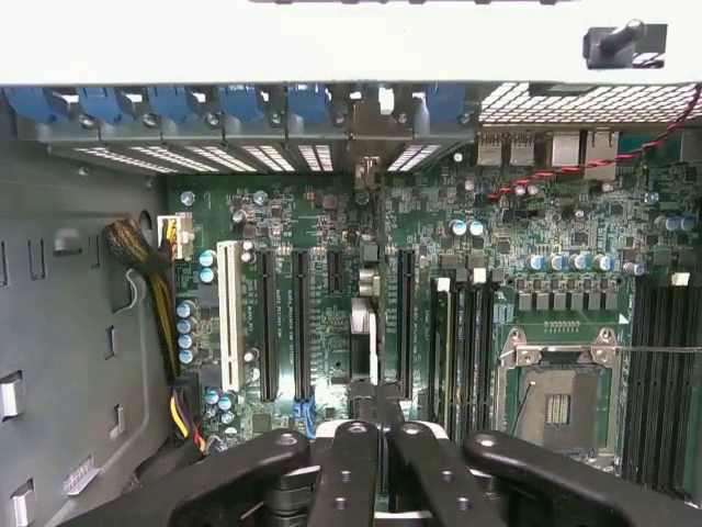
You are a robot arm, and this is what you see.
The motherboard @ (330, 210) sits 25.0 centimetres from the camera.
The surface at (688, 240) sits 25.5 centimetres from the camera.
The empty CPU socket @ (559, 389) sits 26.2 centimetres from the camera.
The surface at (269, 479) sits 9.5 centimetres from the camera.
